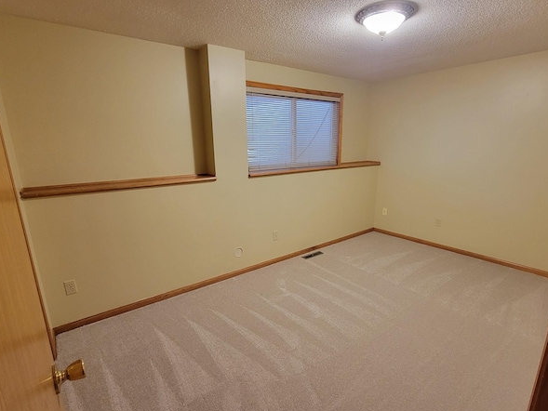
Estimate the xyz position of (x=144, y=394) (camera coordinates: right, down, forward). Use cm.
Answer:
(-74, 108, 151)

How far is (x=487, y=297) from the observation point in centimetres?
245

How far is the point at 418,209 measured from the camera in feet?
12.2

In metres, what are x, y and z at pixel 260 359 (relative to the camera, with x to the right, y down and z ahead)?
(-0.09, 1.01, 1.75)

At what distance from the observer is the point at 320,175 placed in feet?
11.3

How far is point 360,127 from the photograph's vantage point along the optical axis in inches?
159

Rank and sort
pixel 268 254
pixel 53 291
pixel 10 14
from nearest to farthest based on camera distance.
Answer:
pixel 10 14
pixel 53 291
pixel 268 254

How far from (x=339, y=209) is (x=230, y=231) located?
171 centimetres

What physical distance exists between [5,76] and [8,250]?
6.21ft

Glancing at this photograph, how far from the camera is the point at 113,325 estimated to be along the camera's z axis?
2082 mm

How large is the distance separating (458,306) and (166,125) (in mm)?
2985

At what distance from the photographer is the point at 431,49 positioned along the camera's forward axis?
249 centimetres

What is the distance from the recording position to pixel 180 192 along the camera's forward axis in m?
2.39

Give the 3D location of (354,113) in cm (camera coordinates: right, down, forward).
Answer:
(115, -132, 390)

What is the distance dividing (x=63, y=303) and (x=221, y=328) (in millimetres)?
1221

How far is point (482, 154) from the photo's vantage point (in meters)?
3.07

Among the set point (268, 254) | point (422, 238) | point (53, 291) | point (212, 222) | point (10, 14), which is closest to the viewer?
point (10, 14)

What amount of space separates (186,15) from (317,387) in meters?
2.45

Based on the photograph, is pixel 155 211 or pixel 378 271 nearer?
pixel 155 211

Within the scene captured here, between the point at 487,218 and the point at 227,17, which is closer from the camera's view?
the point at 227,17

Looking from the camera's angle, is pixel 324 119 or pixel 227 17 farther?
pixel 324 119

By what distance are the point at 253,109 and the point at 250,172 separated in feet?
2.22

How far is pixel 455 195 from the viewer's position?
334 centimetres
